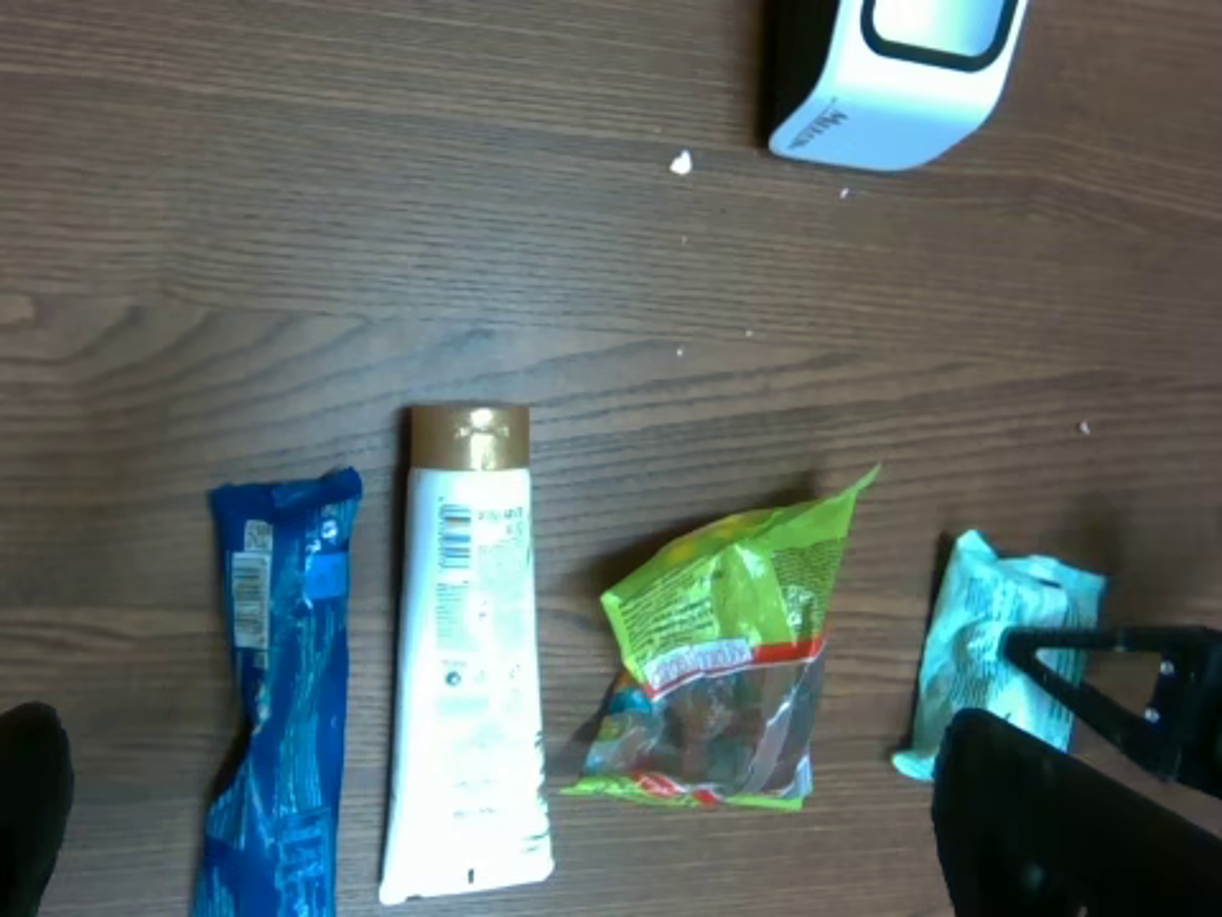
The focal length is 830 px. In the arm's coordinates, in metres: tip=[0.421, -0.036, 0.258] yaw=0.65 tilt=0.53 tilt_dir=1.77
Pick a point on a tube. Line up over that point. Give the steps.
Tube: pixel (469, 824)
Where the gripper would land: (338, 557)
Error right in the image ≈ 0.057 m
Error up in the image ≈ -0.115 m
Image right, in the arm's axes = (cos(yaw), sin(yaw)) = (cos(0.65), sin(0.65)) = (0.796, 0.605)
Image up, in the arm's axes = (-sin(yaw), cos(yaw)) = (-0.605, 0.796)
Move = error right · image right + error up · image up = 0.057 · (0.796, 0.605) + (-0.115) · (-0.605, 0.796) = (0.115, -0.057) m
Target = tip + move = (0.421, -0.036) + (0.115, -0.057) = (0.536, -0.093) m
Length of the move = √(0.115² + (-0.057)²) = 0.128 m
Lined up already (within 0.02 m)? 0.128 ≥ 0.02, so no
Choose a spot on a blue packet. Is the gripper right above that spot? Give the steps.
Blue packet: pixel (266, 877)
Where the gripper would land: (338, 557)
Error right in the image ≈ -0.026 m
Error up in the image ≈ -0.126 m
Image right, in the arm's axes = (cos(yaw), sin(yaw)) = (cos(0.65), sin(0.65)) = (0.796, 0.605)
Image up, in the arm's axes = (-sin(yaw), cos(yaw)) = (-0.605, 0.796)
Move = error right · image right + error up · image up = -0.026 · (0.796, 0.605) + (-0.126) · (-0.605, 0.796) = (0.056, -0.116) m
Target = tip + move = (0.421, -0.036) + (0.056, -0.116) = (0.477, -0.152) m
Length of the move = √(0.056² + (-0.116)²) = 0.129 m
Lined up (within 0.02 m)? 0.129 ≥ 0.02, so no
